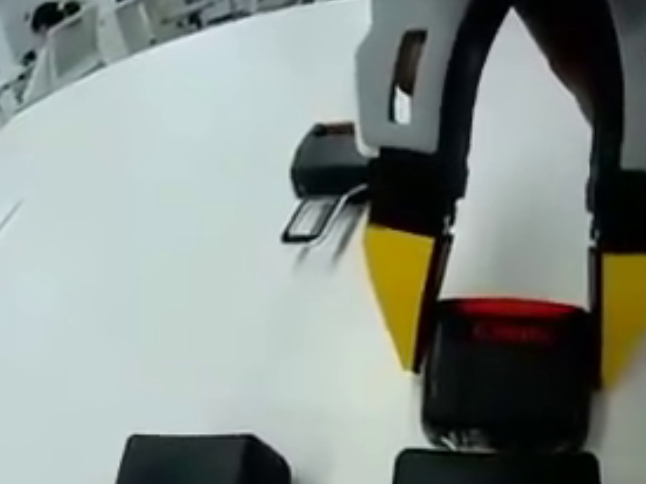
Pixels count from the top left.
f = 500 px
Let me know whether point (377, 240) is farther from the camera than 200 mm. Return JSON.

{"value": false}

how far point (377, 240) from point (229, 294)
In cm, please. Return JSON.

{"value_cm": 9.4}

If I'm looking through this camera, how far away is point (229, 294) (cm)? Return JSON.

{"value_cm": 22.5}

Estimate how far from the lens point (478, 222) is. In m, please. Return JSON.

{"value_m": 0.216}

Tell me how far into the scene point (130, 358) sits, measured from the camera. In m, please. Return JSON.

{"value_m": 0.216}

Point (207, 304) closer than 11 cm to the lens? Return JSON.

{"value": false}

